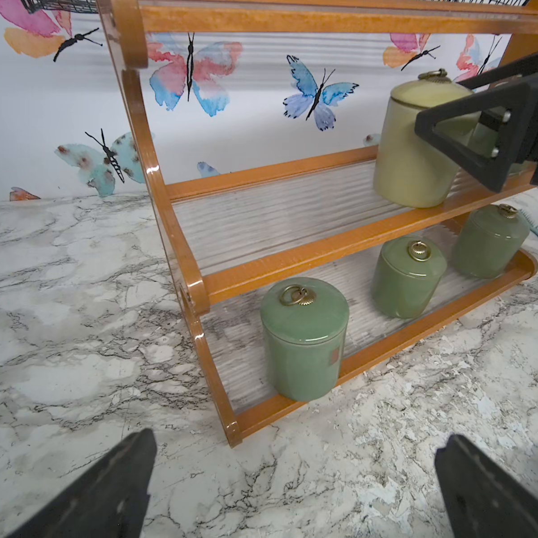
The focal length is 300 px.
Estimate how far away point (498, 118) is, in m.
0.222
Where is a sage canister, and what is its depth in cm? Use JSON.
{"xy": [493, 234], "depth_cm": 38.3}
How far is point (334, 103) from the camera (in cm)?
55.1
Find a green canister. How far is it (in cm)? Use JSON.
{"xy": [305, 307], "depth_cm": 26.0}
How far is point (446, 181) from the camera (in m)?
0.276
